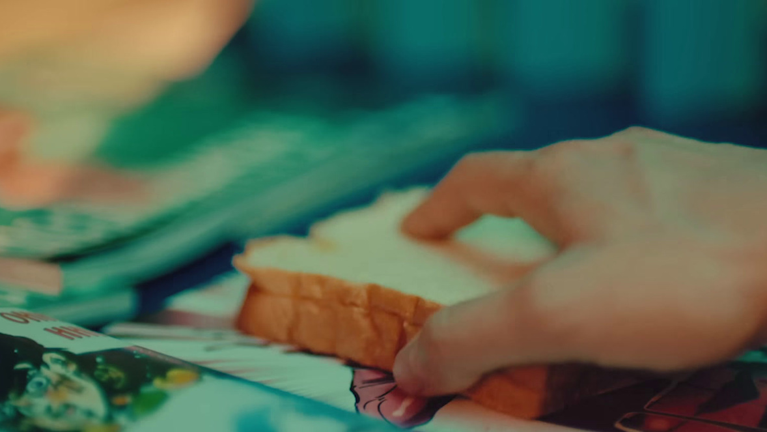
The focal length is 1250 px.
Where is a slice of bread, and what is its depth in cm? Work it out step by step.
Position in the image: (400, 294)
Endpoints: (237, 257), (624, 376)
Apparent span = sqrt((624 - 237)^2 + (376 - 257)^2) = 405 px
Actual span ≈ 11.0 cm
Distance from the camera = focal length * actual span / apparent span = 1250 * 11.0 / 405 = 34.0 cm
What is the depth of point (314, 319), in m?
0.340
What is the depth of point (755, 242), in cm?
25.9
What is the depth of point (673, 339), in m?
0.258
